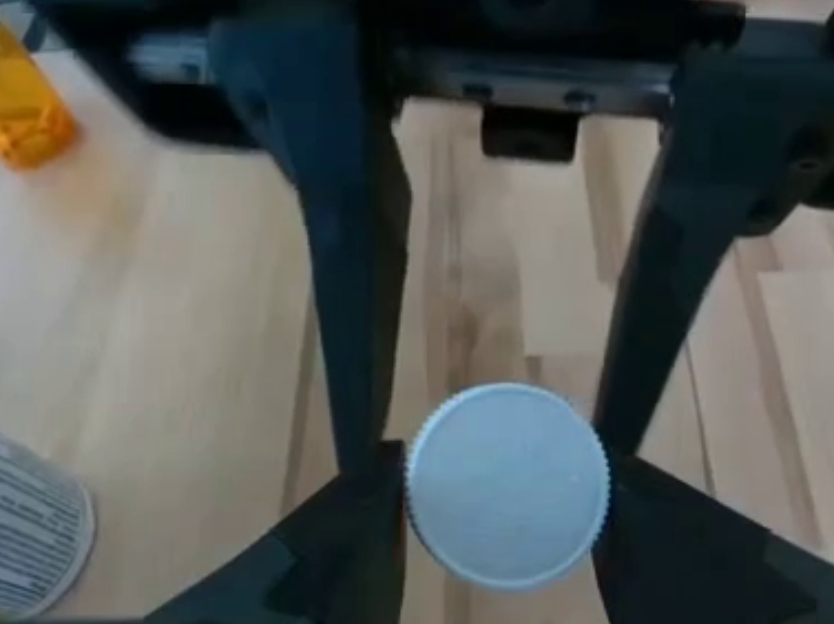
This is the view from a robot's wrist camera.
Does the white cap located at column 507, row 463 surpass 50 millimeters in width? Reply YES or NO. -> NO
